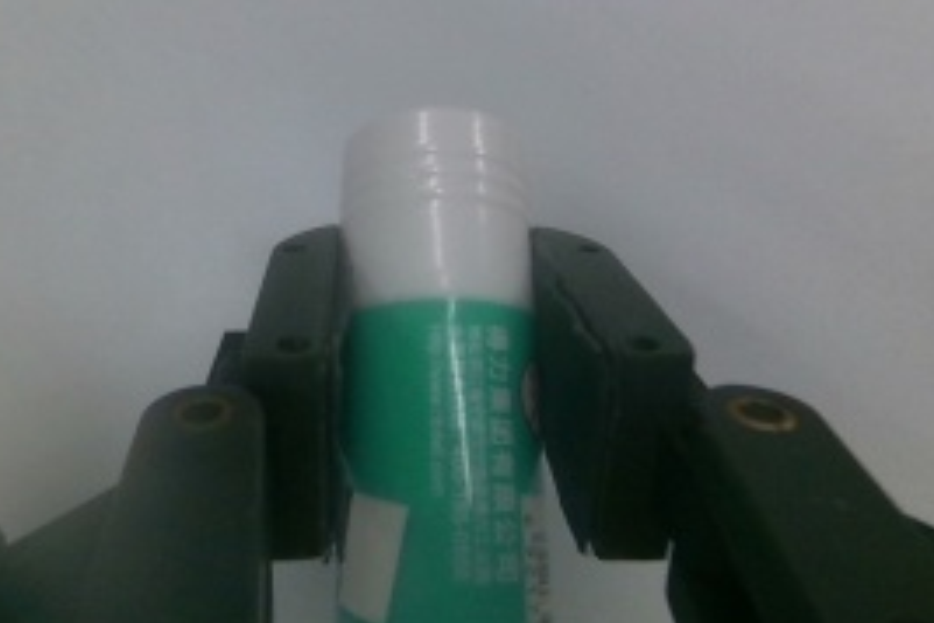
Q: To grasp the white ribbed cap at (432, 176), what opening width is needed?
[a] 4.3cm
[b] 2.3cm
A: b
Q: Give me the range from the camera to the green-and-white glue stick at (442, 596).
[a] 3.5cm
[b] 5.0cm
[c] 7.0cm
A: c
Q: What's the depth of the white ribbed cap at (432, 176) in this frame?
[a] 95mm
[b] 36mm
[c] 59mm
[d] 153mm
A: a
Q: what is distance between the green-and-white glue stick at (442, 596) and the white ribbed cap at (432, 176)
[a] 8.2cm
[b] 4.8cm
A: b
